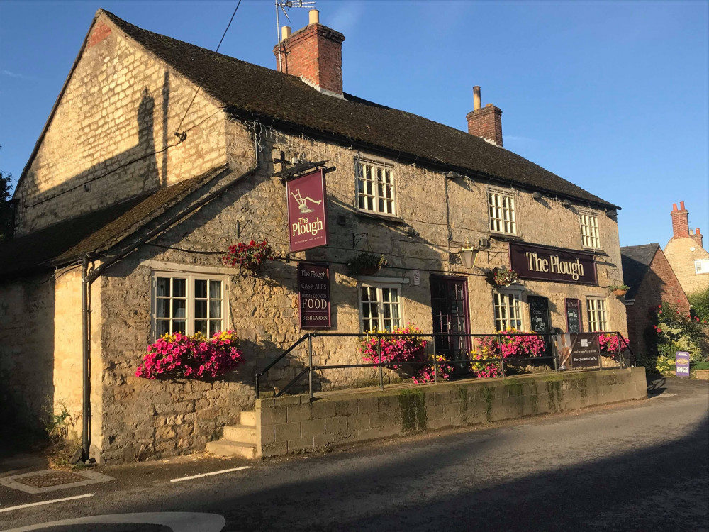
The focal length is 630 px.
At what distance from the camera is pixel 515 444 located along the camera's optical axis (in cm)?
1008

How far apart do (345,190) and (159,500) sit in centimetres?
788

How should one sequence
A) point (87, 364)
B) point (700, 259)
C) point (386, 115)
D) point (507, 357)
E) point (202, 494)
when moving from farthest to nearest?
1. point (700, 259)
2. point (386, 115)
3. point (507, 357)
4. point (87, 364)
5. point (202, 494)

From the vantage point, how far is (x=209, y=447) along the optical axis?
9.97m

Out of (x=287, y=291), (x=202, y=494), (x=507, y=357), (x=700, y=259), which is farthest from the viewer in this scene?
(x=700, y=259)

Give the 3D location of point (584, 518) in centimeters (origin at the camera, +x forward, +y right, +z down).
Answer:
(606, 220, 241)

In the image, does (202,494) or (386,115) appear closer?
(202,494)

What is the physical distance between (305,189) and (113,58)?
6205mm

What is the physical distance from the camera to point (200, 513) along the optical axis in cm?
632

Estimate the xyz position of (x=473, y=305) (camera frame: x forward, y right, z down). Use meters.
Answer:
(15.59, 2.92, 0.97)

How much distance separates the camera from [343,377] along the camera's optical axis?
12.6 metres

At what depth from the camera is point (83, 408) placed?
9.29 metres

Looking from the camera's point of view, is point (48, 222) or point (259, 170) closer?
point (259, 170)

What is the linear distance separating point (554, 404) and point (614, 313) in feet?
25.1

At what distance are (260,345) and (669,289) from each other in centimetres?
2099

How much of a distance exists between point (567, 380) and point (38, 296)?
36.9 feet

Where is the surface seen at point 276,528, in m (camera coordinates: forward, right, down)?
(5.81, -0.72, 2.41)

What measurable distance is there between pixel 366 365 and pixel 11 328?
6466 millimetres

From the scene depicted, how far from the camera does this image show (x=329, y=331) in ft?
40.5

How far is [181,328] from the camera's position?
1028 cm

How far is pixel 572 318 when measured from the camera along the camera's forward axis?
18844 millimetres

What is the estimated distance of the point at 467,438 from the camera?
1083cm

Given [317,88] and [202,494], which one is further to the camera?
[317,88]
